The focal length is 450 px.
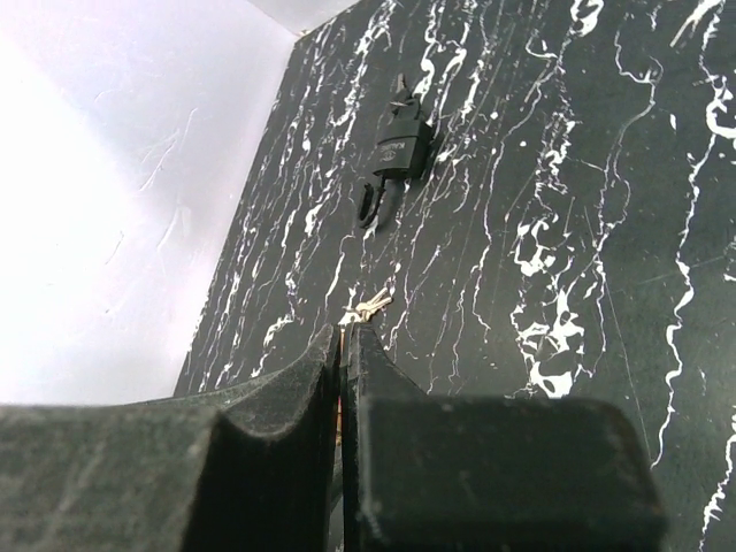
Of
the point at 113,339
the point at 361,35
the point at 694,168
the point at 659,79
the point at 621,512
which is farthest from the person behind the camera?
the point at 113,339

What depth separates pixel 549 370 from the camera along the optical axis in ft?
0.91

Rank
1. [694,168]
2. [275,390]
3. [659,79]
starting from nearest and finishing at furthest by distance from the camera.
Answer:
[275,390] → [694,168] → [659,79]

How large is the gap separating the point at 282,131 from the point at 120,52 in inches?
10.08

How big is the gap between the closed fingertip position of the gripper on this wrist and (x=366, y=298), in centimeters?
28.1

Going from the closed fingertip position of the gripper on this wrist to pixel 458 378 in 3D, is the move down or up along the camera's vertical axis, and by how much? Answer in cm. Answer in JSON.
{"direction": "down", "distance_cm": 5.4}

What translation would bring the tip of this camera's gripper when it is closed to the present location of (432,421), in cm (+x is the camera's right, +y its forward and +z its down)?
(1.3, -11.6, -0.6)

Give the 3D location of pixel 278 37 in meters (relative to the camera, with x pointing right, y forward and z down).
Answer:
(-0.161, 0.803, -0.434)

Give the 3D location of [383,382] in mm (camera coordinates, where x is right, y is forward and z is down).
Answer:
(3, 91, 21)

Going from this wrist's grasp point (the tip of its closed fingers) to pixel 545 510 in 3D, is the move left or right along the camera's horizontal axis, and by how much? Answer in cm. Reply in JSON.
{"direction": "right", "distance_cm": 2.0}

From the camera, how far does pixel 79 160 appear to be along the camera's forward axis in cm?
64.2

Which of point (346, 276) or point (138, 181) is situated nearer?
point (346, 276)

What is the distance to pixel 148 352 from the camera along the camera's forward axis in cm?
71.9

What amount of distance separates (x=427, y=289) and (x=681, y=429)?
200 mm

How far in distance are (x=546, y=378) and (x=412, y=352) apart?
116 millimetres

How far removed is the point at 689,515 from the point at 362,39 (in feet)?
2.01

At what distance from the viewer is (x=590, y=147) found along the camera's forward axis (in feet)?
0.99

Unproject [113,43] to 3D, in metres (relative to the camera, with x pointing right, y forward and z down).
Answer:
(-0.373, 0.653, -0.346)

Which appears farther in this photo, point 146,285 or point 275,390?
point 146,285

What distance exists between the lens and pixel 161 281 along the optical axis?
72.2 cm

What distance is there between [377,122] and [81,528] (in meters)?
0.52

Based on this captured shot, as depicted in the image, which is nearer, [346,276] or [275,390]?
[275,390]

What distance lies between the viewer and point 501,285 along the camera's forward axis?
32.1 centimetres

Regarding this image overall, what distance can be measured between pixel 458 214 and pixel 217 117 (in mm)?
545

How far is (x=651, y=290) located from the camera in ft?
0.81

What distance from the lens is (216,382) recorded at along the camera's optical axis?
2.027 ft

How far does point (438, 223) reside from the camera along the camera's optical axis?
0.39 metres
